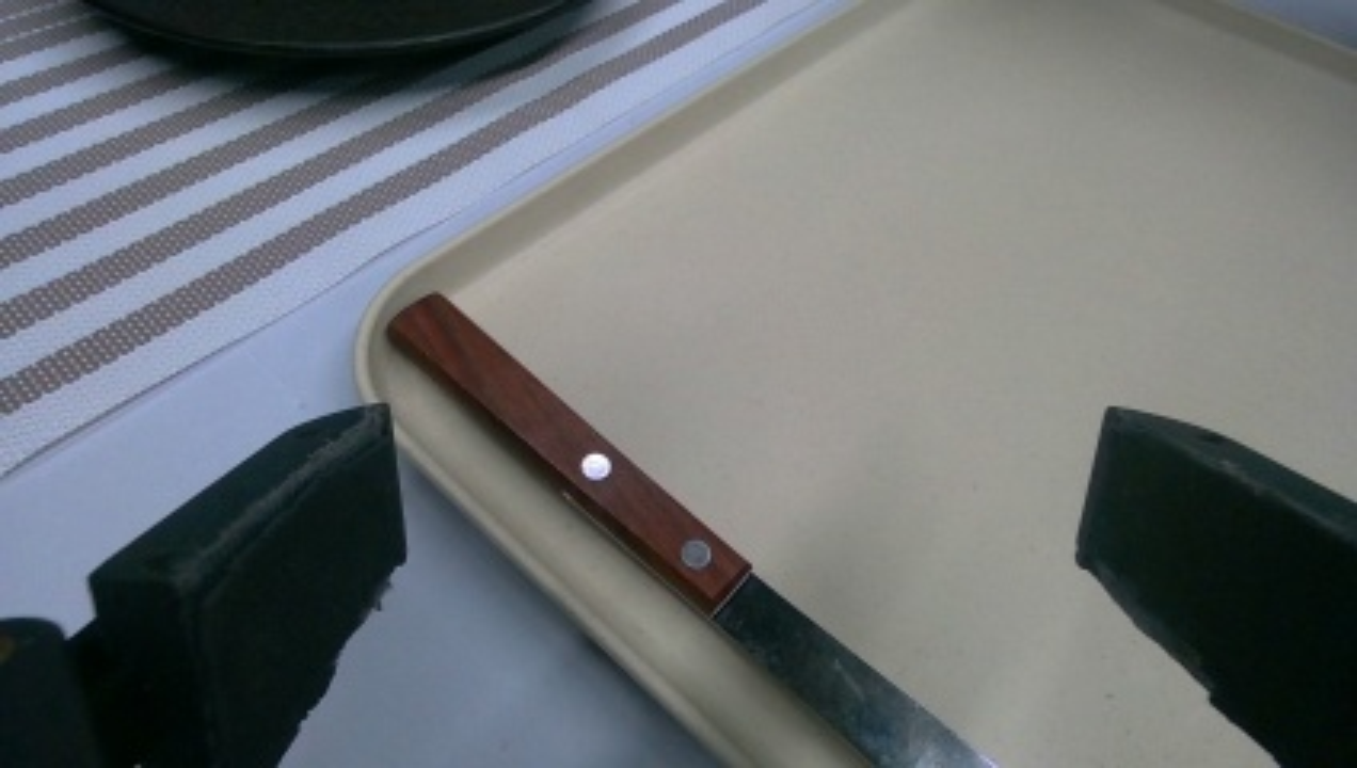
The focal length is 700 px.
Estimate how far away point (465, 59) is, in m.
0.245
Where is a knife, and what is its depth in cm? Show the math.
Position in the image: (641, 513)
Edges: (661, 579), (706, 525)
Span in the image = √((706 − 661)² + (579 − 525)²) = 70 px
True span ≈ 1.4 cm
Depth = focal length × true span ÷ span in the image = 700 × 1.4 ÷ 70 = 14.0 cm
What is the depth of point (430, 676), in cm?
13.0
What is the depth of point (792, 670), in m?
0.131
